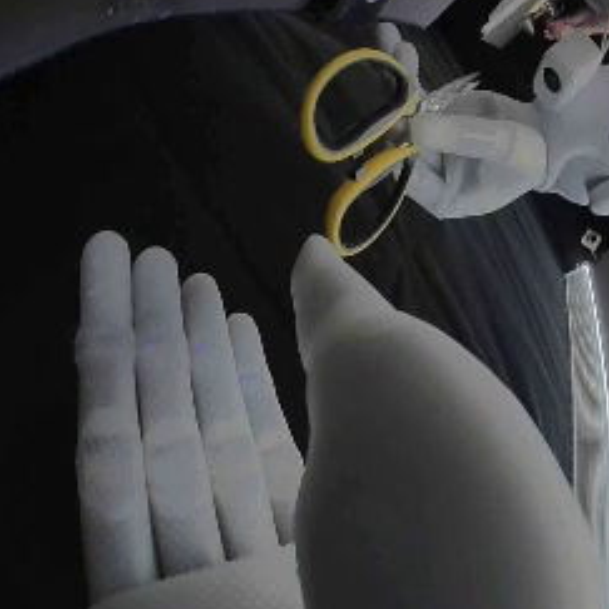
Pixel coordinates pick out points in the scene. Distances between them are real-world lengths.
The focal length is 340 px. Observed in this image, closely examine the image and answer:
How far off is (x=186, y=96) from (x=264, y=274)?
1.034 ft

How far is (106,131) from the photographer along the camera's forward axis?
0.473 metres

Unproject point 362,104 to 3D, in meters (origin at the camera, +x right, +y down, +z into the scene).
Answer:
(0.164, -0.500, 0.986)

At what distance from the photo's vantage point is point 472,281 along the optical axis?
3.415ft

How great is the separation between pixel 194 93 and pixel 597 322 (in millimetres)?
2421

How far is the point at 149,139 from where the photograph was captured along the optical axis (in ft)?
1.681

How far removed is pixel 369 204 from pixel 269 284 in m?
0.383

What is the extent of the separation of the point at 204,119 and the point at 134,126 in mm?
132

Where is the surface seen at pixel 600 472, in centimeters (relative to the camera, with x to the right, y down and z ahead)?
(137.3, 57.2, 109.4)

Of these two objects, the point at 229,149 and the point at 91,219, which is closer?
the point at 91,219

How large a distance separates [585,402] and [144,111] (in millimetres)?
2092

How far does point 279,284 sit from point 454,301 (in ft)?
1.934

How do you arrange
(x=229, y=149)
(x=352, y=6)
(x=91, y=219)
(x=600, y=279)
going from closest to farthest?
(x=352, y=6) → (x=91, y=219) → (x=229, y=149) → (x=600, y=279)

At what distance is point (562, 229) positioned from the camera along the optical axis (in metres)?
2.225

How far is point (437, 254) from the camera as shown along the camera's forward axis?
94.1 cm

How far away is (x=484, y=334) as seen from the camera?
3.247 ft

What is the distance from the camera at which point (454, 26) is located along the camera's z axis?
2.012m

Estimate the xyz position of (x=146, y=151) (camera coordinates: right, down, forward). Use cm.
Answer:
(-25.1, -20.1, 50.3)

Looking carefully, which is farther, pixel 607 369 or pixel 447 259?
pixel 607 369

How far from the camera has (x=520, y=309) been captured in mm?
1277

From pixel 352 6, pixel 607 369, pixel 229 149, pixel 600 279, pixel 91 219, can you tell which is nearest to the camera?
pixel 352 6

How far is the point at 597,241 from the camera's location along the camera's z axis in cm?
206.4

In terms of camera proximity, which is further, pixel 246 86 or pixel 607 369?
pixel 607 369
